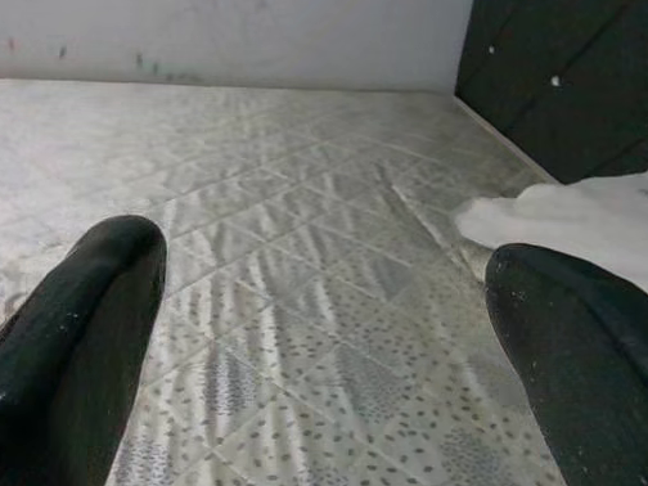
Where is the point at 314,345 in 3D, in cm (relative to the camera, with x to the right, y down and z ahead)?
(-1.1, 11.3, 58.6)

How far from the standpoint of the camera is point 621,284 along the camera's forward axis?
7.8 cm

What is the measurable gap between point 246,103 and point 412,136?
400mm

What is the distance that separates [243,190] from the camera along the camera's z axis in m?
0.864

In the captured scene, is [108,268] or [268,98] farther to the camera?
[268,98]

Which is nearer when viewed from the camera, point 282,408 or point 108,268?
point 108,268

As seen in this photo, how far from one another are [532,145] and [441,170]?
218mm

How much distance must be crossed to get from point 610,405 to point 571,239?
573 millimetres

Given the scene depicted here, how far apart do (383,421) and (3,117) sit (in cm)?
98.3

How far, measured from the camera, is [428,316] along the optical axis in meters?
0.652

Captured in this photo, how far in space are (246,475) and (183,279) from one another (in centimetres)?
27.9

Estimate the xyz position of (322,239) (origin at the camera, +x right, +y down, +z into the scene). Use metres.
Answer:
(-0.003, -0.005, 0.767)

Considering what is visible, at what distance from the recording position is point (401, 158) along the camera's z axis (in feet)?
3.420

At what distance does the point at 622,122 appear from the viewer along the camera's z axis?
0.846 m

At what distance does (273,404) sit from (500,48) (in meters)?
1.007

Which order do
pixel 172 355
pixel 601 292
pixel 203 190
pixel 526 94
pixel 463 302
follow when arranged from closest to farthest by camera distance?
pixel 601 292 → pixel 172 355 → pixel 463 302 → pixel 203 190 → pixel 526 94

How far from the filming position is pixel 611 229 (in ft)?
1.903

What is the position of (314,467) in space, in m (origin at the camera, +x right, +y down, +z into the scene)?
(-0.009, 0.195, 0.462)

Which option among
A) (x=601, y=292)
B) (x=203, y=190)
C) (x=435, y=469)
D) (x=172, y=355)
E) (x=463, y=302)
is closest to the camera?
(x=601, y=292)

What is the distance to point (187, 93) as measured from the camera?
4.085 ft

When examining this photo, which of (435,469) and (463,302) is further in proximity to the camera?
(463,302)

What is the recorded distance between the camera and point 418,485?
1.514 ft

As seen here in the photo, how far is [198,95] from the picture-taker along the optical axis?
1244mm
